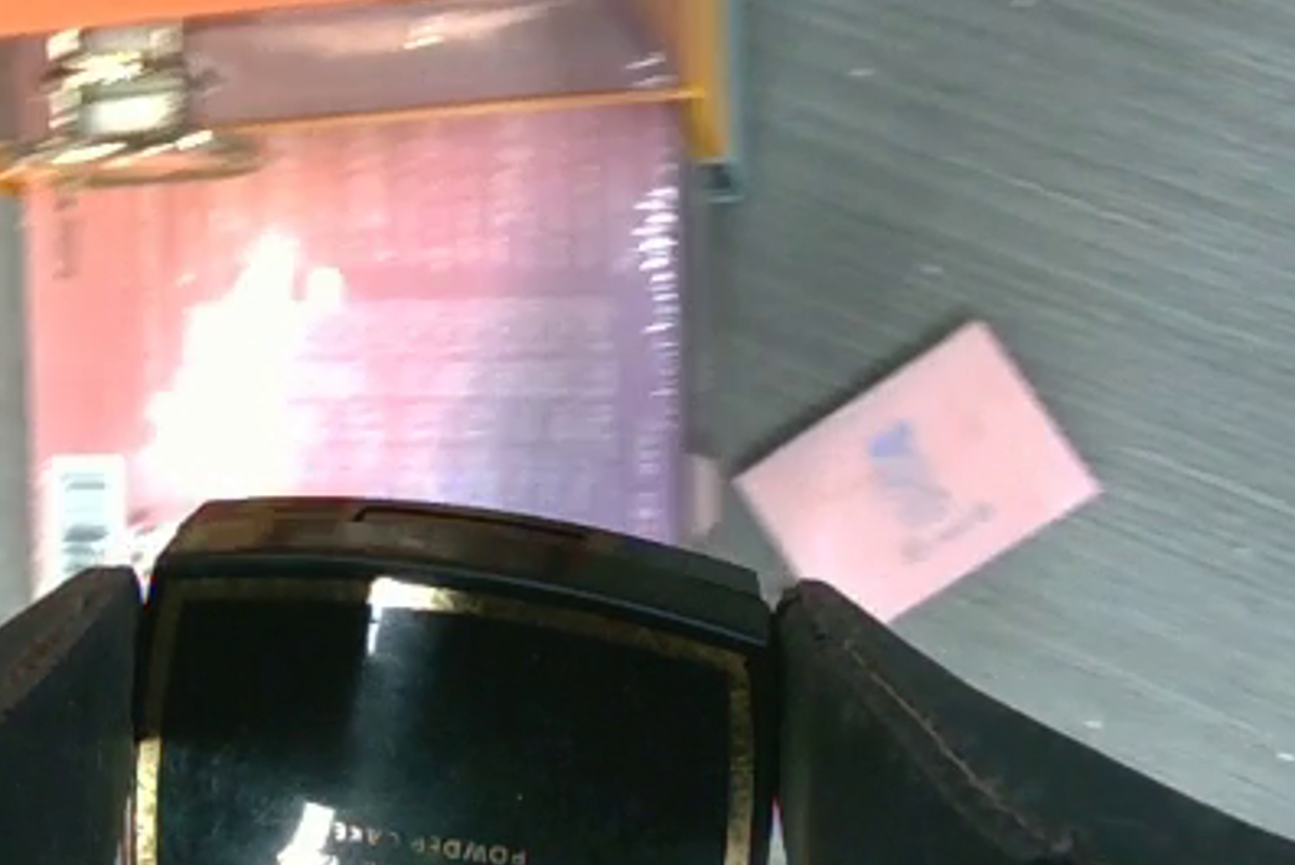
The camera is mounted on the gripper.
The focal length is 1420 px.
Tearing strips off a print of this image starting at its bottom, which of the pink square or the black gold-rimmed compact is torn away first? the black gold-rimmed compact
To get the pink square sharp after focusing on the black gold-rimmed compact, would the focus have to move farther out? yes
If the image's left-right axis were kept as is, which side of the pink square would the black gold-rimmed compact be on: left or right? left
Someone named the side of the pink square that the black gold-rimmed compact is on and got it wrong. Which side did they name, left or right? right
In the OpenGL convention, where the camera looks down the negative z axis, which object has a z value nearer to zero, the pink square or the black gold-rimmed compact? the black gold-rimmed compact
